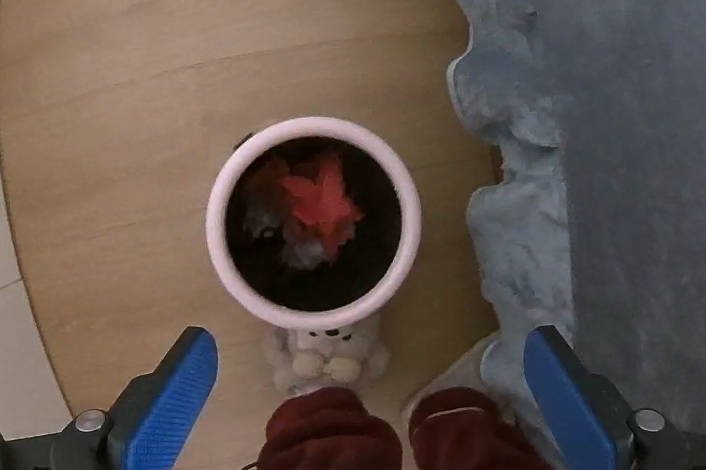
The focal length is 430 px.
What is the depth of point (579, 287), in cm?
33.1
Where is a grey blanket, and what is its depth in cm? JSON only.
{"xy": [682, 70], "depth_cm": 19.0}
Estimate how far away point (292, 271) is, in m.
0.494
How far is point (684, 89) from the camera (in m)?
0.193
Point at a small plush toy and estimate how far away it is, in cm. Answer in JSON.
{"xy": [351, 355], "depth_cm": 53.6}
